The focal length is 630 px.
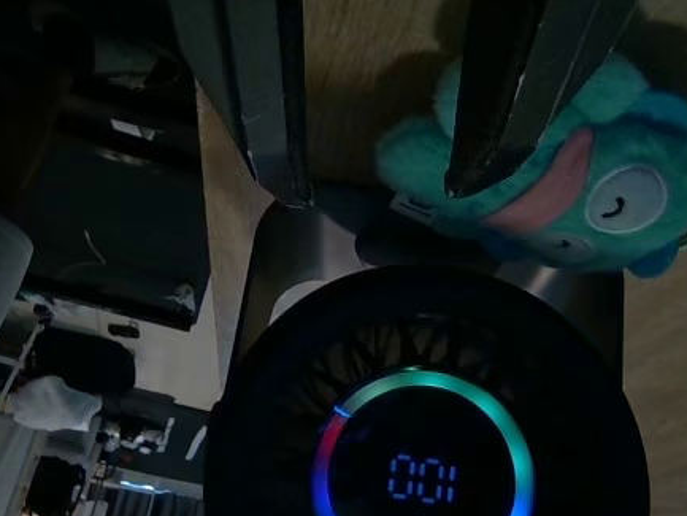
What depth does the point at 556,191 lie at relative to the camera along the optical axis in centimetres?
19.5

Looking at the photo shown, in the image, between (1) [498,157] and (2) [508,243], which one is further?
(2) [508,243]

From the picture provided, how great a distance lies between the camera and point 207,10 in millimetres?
67

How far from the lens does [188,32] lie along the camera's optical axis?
0.231 ft

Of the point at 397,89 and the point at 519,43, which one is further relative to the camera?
the point at 397,89

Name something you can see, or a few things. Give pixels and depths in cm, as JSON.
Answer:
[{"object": "plush", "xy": [564, 202], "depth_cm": 19.8}]

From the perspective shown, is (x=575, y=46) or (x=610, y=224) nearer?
(x=575, y=46)

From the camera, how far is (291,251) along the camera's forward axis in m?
0.256

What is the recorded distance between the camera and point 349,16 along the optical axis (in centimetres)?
20.4

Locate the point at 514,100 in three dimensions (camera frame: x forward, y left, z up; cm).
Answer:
(8.0, -2.1, 2.0)

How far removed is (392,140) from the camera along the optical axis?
0.683ft

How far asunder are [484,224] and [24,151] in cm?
90.2

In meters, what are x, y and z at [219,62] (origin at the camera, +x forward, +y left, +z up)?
(0.073, 0.014, 0.023)

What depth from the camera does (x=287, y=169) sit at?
0.090m

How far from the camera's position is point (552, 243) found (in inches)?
8.33

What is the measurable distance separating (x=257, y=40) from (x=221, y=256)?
0.293 meters

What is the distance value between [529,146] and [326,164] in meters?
0.185

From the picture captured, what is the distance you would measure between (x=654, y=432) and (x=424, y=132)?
45.6 centimetres
